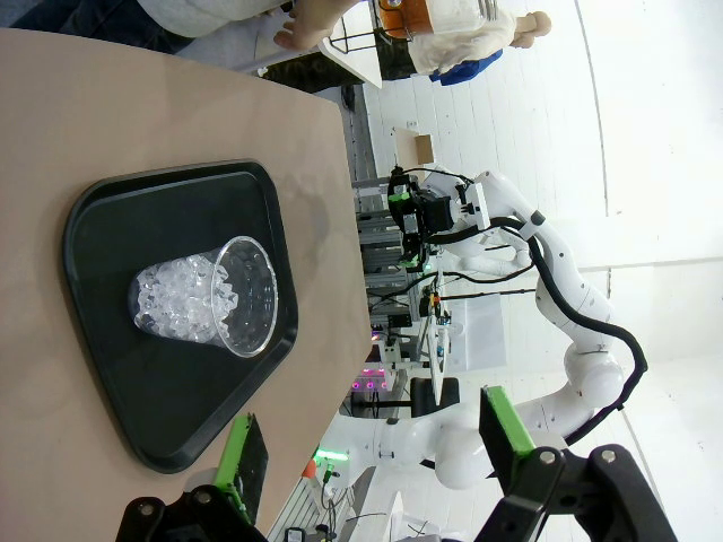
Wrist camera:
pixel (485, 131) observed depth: 3.8 meters
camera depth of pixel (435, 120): 3.9 meters
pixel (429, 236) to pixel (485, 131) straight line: 3.6 meters
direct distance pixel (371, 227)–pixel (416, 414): 1.7 meters
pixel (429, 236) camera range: 0.7 meters
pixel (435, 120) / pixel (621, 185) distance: 2.0 meters
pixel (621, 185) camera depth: 3.5 meters
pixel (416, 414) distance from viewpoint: 3.5 meters
